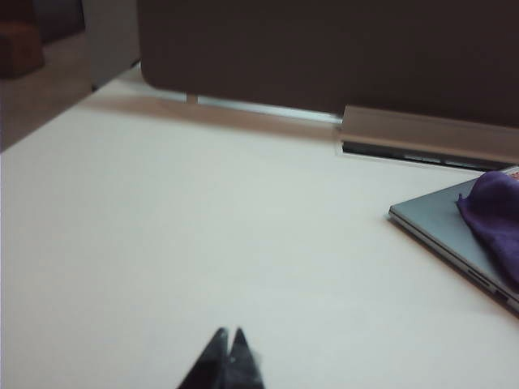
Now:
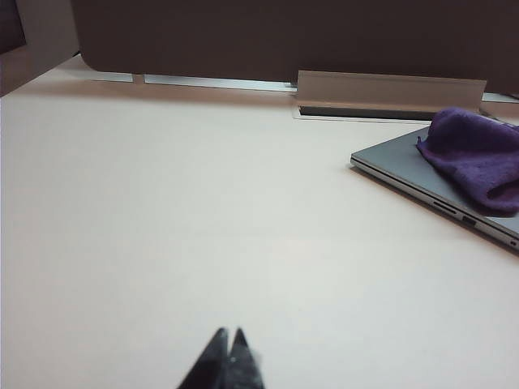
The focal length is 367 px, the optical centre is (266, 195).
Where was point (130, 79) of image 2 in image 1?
[184, 99]
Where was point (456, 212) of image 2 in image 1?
[489, 285]
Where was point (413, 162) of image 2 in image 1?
[451, 222]
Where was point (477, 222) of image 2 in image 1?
[509, 298]
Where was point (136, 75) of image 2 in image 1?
[190, 95]
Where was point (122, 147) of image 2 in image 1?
[173, 176]
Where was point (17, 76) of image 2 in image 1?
[75, 64]
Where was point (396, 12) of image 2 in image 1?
[452, 58]
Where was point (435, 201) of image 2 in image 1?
[469, 269]
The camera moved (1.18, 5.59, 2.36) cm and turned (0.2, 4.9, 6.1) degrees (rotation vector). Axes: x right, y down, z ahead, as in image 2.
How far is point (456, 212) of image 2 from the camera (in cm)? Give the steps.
In image 1: (489, 285)
Lens distortion: small
With the camera's turn undone = (489, 285) rotated by (-0.2, -4.9, -6.1) degrees = (456, 261)
Disparity in y = 261 − 212 = 49 px
Pixels from centre = 261 − 195 = 66 px
Depth = (focal length × move down − pixels from centre × move ahead) / disparity = (367 × 5.59 − 66 × 2.36) / 49 = (2051.53 − 155.76) / 49 = 1895.77 / 49 = 38.7 cm
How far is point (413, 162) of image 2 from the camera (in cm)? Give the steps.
In image 1: (451, 222)
Lens distortion: small
With the camera's turn undone = (451, 222) rotated by (-0.2, -4.9, -6.1) degrees = (415, 205)
Disparity in y = 205 − 162 = 43 px
Pixels from centre = 205 − 195 = 10 px
Depth = (focal length × move down − pixels from centre × move ahead) / disparity = (367 × 5.59 − 10 × 2.36) / 43 = (2051.53 − 23.6) / 43 = 2027.93 / 43 = 47.2 cm
